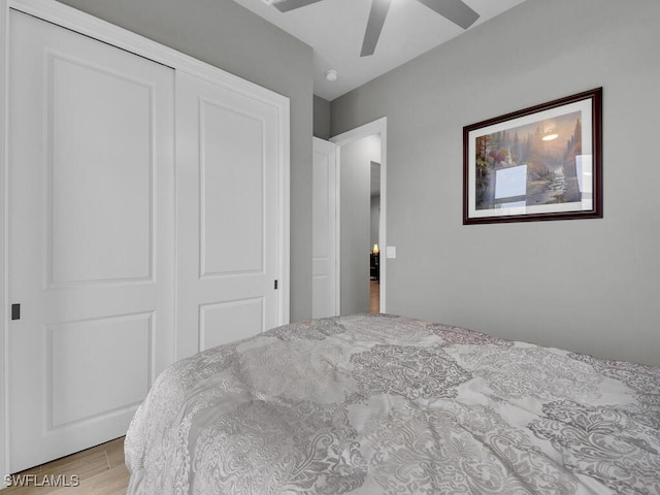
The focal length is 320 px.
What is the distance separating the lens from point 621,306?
1889 millimetres

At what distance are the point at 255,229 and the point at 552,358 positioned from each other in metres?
1.99

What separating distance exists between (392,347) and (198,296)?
146 centimetres

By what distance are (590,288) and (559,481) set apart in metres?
1.92

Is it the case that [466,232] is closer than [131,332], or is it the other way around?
[131,332]

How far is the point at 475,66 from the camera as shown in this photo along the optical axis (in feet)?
8.42

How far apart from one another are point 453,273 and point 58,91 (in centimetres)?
283

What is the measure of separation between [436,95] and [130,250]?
266 cm

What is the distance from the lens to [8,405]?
1.52 metres

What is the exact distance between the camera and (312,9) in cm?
239

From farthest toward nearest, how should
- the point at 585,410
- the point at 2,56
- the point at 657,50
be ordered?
the point at 657,50, the point at 2,56, the point at 585,410

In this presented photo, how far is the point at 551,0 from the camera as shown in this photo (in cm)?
216

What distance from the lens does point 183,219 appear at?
2.09 m

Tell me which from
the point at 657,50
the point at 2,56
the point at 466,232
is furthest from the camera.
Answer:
the point at 466,232

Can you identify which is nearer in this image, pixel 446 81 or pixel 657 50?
pixel 657 50

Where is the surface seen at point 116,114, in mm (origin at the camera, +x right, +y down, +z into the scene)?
(-1215, -753, 1835)

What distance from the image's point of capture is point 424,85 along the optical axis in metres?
2.91

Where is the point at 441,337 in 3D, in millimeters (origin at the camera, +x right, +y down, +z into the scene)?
(481, 388, 1388)

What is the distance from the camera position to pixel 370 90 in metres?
3.40

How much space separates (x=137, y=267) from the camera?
192 centimetres

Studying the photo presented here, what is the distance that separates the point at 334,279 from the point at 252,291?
143 centimetres

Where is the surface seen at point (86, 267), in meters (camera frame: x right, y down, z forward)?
(-1.31, 0.11, 1.74)

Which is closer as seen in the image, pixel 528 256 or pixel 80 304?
pixel 80 304
